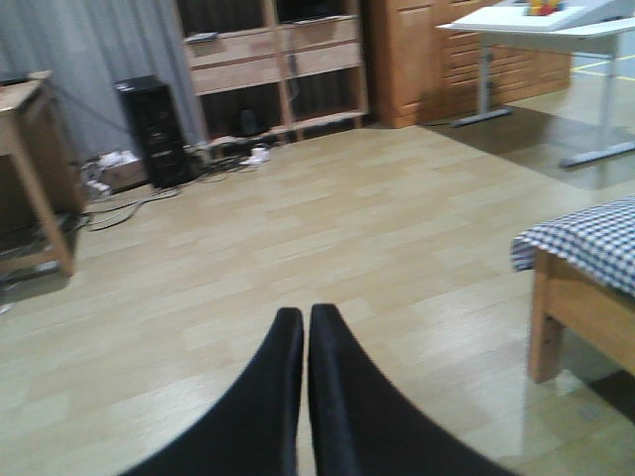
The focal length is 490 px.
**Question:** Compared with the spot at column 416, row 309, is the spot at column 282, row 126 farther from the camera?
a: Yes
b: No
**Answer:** a: Yes

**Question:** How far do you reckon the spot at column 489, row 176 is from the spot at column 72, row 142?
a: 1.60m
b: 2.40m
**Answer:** b: 2.40m

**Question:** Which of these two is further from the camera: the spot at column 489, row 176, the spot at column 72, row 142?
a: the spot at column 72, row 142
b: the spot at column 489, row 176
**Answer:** a: the spot at column 72, row 142

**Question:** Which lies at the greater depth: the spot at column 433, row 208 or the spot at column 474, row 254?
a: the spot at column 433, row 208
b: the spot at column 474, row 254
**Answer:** a: the spot at column 433, row 208

